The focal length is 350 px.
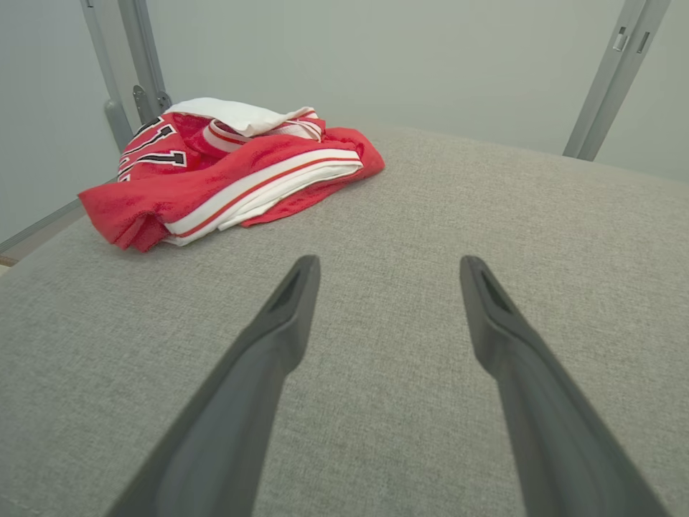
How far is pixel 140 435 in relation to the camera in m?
0.17

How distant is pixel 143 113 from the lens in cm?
89.0

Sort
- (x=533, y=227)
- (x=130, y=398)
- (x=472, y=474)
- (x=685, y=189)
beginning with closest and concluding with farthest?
(x=472, y=474) < (x=130, y=398) < (x=533, y=227) < (x=685, y=189)

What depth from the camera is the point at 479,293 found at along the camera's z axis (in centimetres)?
8.5

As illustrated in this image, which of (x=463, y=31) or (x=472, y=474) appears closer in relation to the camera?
(x=472, y=474)

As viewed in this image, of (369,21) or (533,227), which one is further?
(369,21)

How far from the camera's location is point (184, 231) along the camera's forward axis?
243 millimetres

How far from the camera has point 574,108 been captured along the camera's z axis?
2.089ft

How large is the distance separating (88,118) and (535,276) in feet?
2.96

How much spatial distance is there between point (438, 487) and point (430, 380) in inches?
1.91

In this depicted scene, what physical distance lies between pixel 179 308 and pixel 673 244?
37.7 cm

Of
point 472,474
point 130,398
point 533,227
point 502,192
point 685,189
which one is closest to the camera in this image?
point 472,474

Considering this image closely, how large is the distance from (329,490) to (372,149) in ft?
0.89

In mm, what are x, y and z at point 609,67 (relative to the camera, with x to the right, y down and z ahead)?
(488, -352, 580)

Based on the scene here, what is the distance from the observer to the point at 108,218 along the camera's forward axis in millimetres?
231

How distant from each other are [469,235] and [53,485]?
27.6 centimetres

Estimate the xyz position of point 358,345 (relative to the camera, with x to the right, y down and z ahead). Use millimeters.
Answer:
(8, 49, 199)

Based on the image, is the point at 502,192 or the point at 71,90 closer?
the point at 502,192

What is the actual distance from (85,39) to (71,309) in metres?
0.76

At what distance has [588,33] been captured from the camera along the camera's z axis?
56.0 cm

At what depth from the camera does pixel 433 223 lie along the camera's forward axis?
276mm

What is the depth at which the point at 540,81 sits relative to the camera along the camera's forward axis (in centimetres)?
62.7

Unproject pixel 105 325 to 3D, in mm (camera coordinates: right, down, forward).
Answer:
(-137, 39, 213)
